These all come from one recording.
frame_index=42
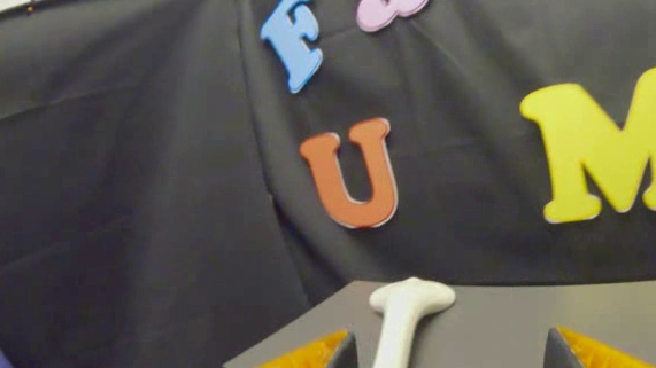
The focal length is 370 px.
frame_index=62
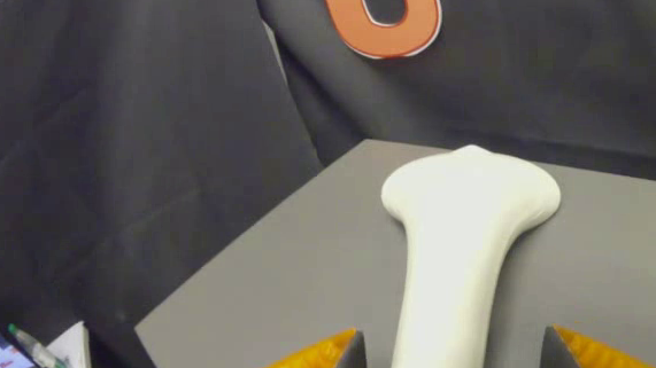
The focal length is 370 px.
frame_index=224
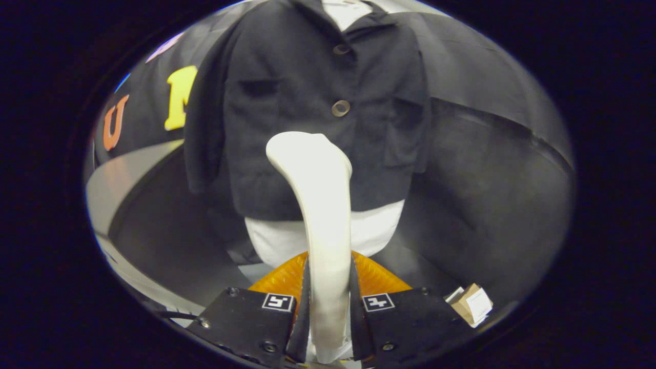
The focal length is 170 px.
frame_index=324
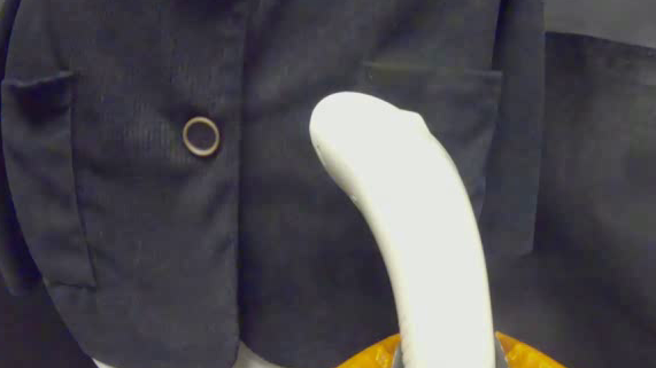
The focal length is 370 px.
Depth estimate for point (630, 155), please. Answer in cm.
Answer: 28.8 cm
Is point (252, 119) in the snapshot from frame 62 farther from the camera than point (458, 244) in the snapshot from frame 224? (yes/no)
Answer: yes
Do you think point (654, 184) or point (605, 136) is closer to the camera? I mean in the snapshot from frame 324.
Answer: point (654, 184)
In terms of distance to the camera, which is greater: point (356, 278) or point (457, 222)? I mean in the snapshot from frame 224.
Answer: point (457, 222)
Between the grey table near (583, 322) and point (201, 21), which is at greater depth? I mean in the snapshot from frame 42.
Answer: point (201, 21)
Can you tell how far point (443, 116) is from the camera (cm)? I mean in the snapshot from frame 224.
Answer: 38.9 cm
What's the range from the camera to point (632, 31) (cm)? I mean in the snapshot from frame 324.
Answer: 24.6 cm
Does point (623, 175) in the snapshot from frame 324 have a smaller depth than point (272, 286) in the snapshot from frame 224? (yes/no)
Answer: no
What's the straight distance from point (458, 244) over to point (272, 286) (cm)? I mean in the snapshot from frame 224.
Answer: 62.4 cm
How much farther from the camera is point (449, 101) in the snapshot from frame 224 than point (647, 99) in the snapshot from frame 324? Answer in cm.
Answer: 8.9 cm
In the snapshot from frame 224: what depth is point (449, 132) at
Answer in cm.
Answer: 39.8 cm
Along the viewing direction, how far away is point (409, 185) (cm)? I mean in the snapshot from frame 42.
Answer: 84.8 cm
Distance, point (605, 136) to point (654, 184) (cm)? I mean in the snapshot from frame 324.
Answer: 8.1 cm
